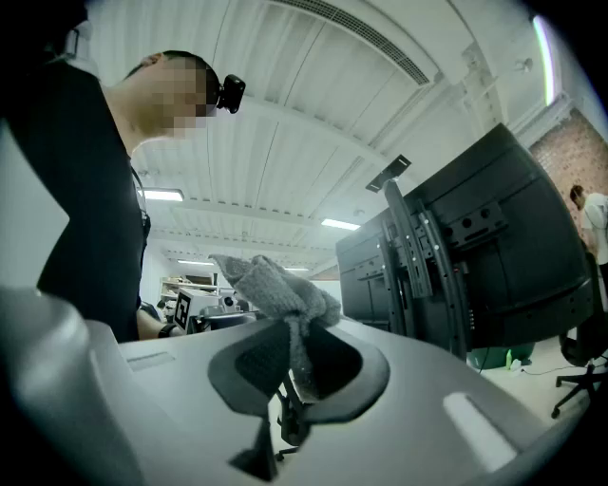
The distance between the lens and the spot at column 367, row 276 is 681 millimeters.
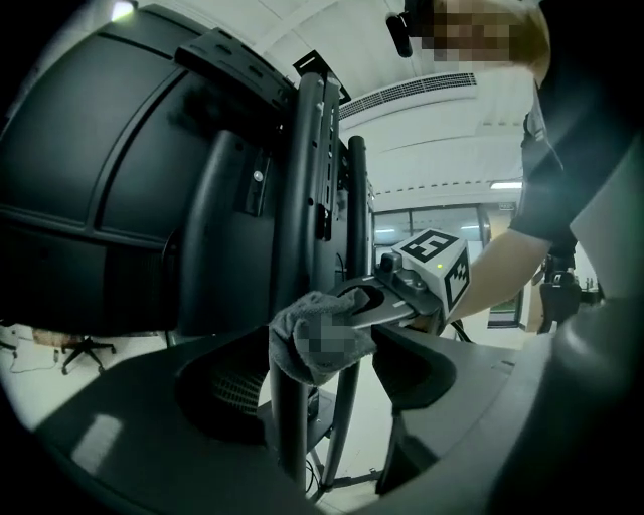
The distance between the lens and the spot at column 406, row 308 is 129 millimeters.
